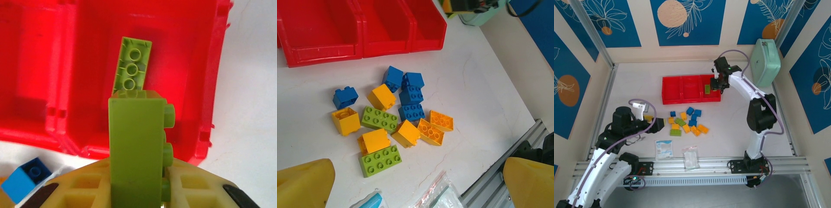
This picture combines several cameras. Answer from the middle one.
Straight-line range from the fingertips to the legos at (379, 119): 21.8cm.
